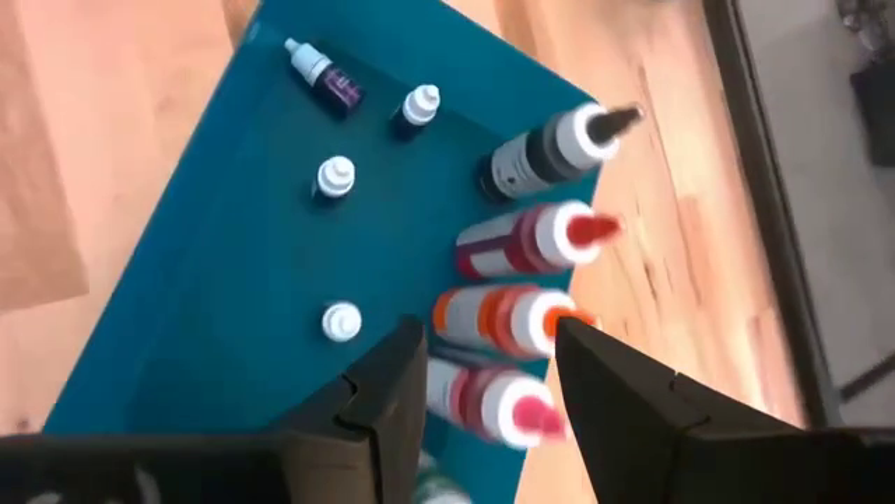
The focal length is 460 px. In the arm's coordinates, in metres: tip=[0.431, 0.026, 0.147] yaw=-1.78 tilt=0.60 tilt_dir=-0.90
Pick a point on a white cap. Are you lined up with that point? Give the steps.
White cap: at (343, 314)
Going straight down, the gripper lands at: (361, 311)
Error right in the picture: about -0.010 m
Error up in the picture: about -0.001 m
Picture right, in the arm's axes = (cos(yaw), sin(yaw)) = (cos(-1.78), sin(-1.78)) = (-0.208, -0.978)
Picture up, in the arm's axes = (-sin(yaw), cos(yaw)) = (0.978, -0.208)
Move = error right * picture right + error up * picture up = -0.010 * (-0.208, -0.978) + (-0.001) * (0.978, -0.208) = (0.001, 0.010) m
Target = tip + move = (0.431, 0.026) + (0.001, 0.010) = (0.432, 0.036) m
Distance to move = sqrt(0.001^2 + 0.010^2) = 0.010 m
Lined up (within 0.02 m)? 0.010 < 0.02, so yes
